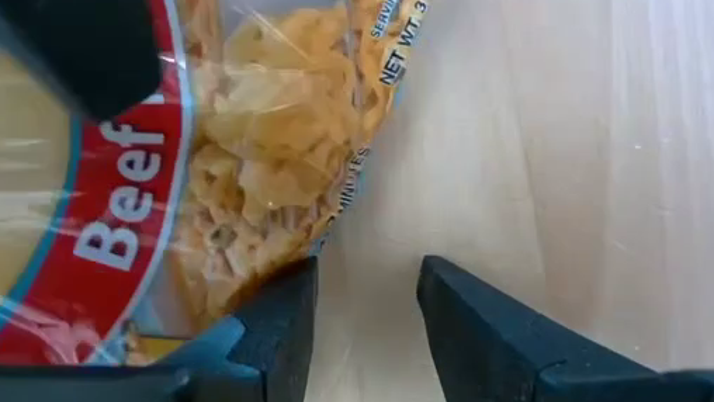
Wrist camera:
Relative to the camera, pixel (442, 314) sits at a depth of 9 cm.
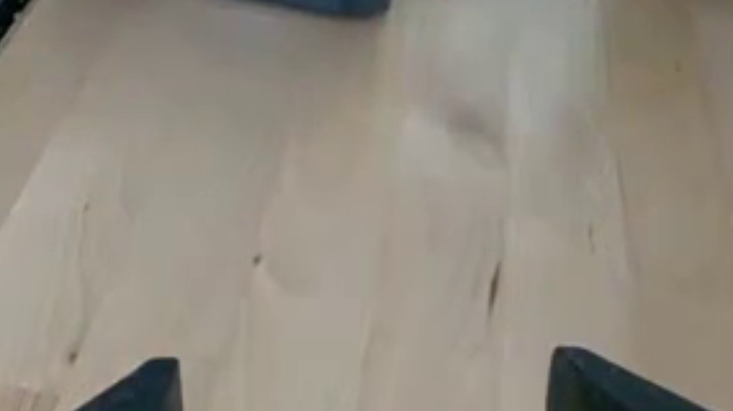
Relative to the camera, pixel (171, 104) sits at a depth of 36 cm.
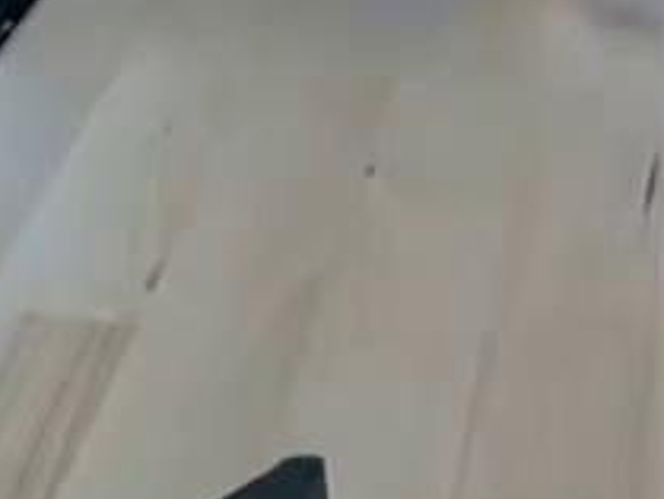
Relative to the camera, pixel (61, 325) sits at a depth of 30 cm.
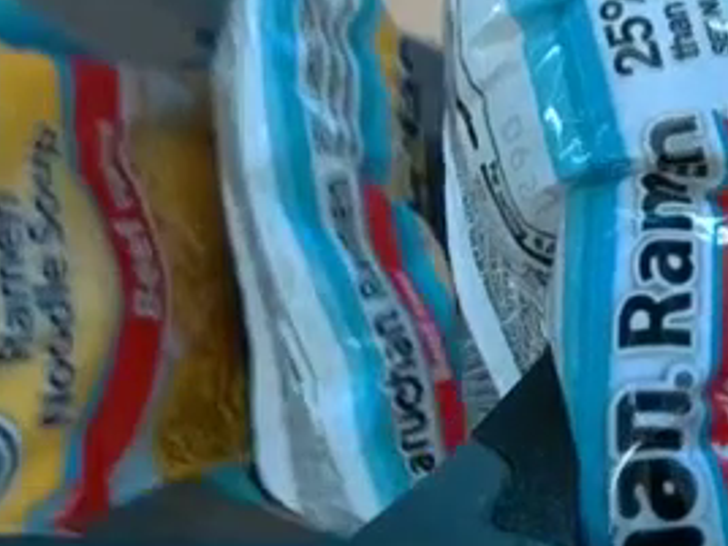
Relative to the camera, pixel (680, 169) sits at a depth of 7 cm.
